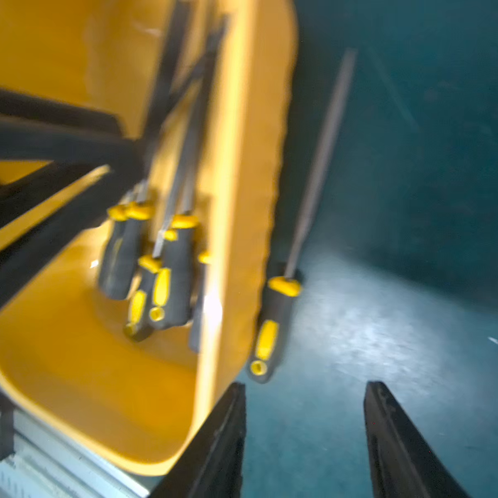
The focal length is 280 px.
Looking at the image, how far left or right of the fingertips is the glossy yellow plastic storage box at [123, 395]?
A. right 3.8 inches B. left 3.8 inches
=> B
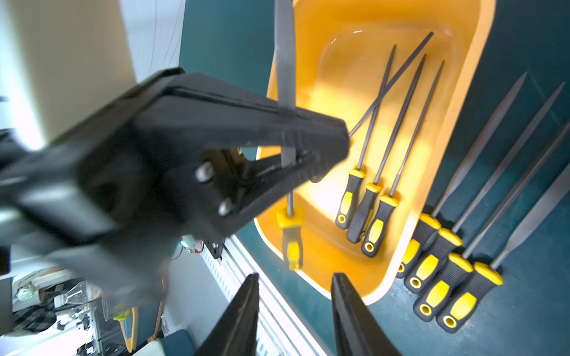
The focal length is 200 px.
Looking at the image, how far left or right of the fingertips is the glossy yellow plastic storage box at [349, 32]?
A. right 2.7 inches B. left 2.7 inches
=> A
